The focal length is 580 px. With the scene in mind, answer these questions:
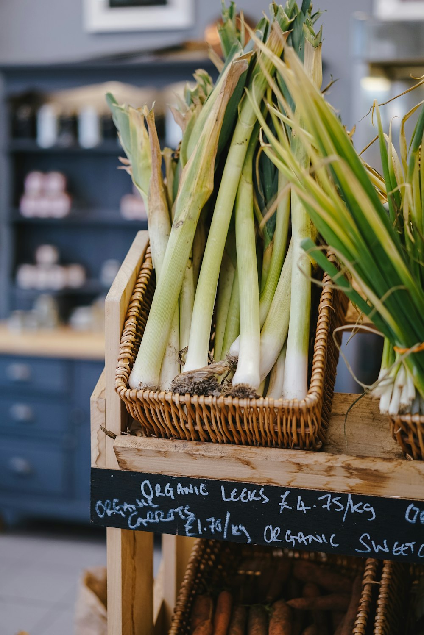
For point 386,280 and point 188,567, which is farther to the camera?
point 188,567

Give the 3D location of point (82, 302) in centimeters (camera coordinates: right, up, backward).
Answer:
(-79, 9, -355)

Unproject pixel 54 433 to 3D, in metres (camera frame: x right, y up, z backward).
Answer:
(-0.77, -0.57, -2.84)

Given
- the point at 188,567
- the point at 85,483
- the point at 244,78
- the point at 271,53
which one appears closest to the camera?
the point at 271,53

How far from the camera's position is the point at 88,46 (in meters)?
3.45

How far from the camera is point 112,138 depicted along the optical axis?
10.6 ft

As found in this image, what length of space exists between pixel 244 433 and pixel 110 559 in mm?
276

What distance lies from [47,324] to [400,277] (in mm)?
2909

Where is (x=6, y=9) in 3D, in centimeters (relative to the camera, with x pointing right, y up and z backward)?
(-124, 186, -349)

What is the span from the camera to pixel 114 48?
3.40 metres

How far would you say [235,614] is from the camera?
926 mm

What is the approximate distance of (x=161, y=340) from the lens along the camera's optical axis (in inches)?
29.3

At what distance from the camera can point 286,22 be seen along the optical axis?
0.77 metres

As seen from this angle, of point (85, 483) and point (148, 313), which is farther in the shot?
point (85, 483)

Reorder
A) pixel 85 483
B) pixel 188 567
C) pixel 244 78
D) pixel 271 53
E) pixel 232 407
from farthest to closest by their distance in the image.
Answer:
1. pixel 85 483
2. pixel 188 567
3. pixel 244 78
4. pixel 232 407
5. pixel 271 53

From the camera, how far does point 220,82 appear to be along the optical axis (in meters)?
0.79

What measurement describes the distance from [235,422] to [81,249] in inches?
119

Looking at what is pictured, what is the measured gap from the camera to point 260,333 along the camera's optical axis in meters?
0.75

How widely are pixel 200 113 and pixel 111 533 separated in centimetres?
59

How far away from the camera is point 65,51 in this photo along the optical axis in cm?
348

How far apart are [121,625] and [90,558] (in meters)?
2.00

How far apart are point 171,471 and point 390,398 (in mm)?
271

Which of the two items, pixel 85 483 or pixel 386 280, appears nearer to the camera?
pixel 386 280
